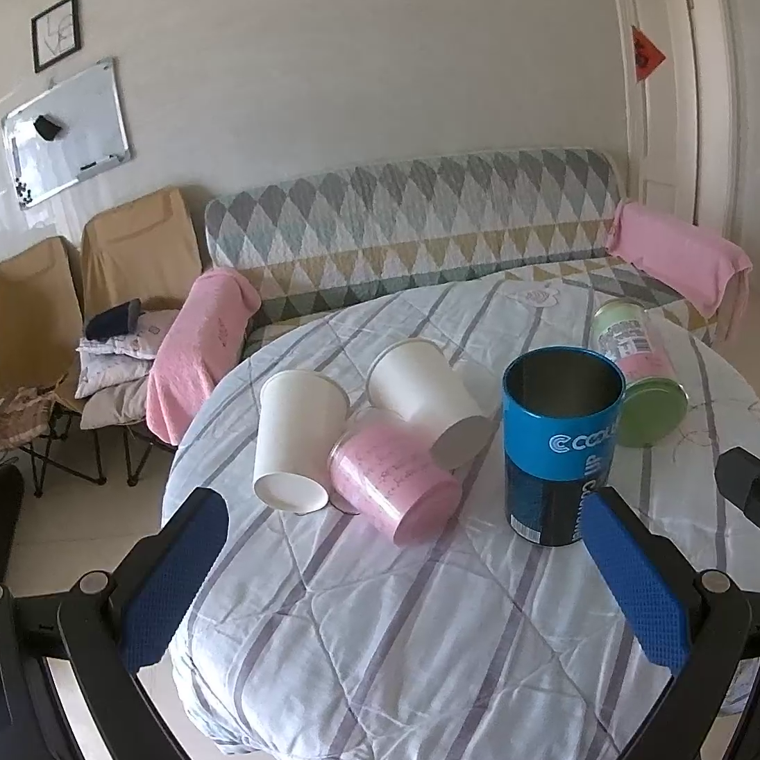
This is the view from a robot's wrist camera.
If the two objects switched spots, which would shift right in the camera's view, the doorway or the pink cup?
the pink cup
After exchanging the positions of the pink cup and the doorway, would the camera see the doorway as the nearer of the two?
yes
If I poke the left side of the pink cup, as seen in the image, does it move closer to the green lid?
yes
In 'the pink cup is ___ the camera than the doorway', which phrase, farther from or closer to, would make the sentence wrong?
farther from
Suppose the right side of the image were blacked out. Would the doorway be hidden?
yes
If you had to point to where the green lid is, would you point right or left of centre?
right
